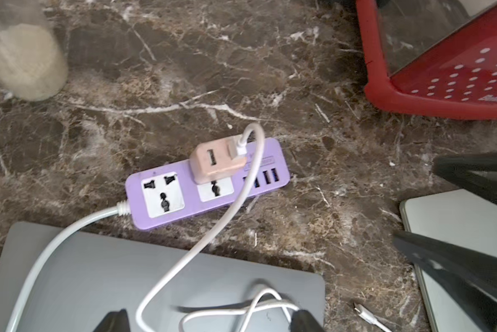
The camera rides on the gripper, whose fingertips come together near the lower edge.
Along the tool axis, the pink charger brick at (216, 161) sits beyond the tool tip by 14 cm.
